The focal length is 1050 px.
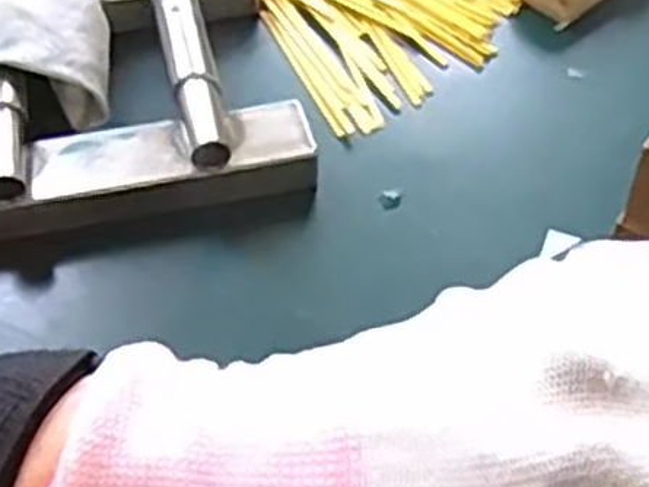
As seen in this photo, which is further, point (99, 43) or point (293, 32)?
point (293, 32)

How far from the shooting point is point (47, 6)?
1.688ft

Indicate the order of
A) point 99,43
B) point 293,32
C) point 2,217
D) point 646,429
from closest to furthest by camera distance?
point 646,429
point 2,217
point 99,43
point 293,32

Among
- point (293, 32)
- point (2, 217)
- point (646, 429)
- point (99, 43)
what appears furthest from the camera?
point (293, 32)

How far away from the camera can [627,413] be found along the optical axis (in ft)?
0.606

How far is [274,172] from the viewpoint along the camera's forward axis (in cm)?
49.6

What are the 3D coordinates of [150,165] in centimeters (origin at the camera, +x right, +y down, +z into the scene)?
(-8.1, -3.7, 48.8)

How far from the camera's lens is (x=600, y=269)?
224 mm

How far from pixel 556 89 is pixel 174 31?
0.206 meters

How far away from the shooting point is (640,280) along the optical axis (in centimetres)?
21.9

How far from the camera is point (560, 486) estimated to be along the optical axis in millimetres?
175

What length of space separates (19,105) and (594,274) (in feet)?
1.110

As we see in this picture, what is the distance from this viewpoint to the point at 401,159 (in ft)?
1.740

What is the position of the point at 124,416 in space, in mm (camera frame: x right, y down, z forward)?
(-40, 34, 212)

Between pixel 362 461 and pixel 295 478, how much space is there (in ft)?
0.044

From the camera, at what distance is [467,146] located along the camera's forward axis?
0.540 meters

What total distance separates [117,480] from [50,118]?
1.089 ft

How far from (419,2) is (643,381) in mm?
431

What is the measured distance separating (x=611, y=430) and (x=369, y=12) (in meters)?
0.440

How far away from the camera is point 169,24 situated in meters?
0.513

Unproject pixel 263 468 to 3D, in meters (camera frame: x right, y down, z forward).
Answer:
(-0.011, 0.041, 0.199)

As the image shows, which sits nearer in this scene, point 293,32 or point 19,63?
point 19,63
